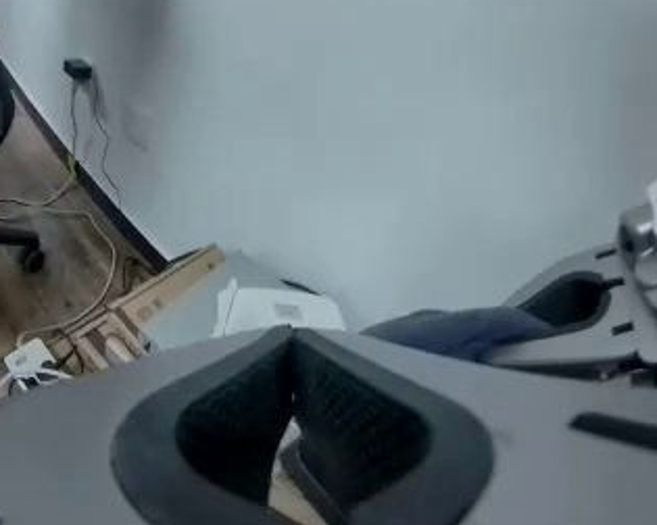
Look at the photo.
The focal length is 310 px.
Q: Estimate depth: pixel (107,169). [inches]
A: 28.3in
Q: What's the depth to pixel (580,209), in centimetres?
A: 33.7cm
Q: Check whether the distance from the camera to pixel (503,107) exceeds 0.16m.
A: Yes
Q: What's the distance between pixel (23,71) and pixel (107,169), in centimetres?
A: 75.9cm
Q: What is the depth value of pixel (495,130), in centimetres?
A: 33.0cm
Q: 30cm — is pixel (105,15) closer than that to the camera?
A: No
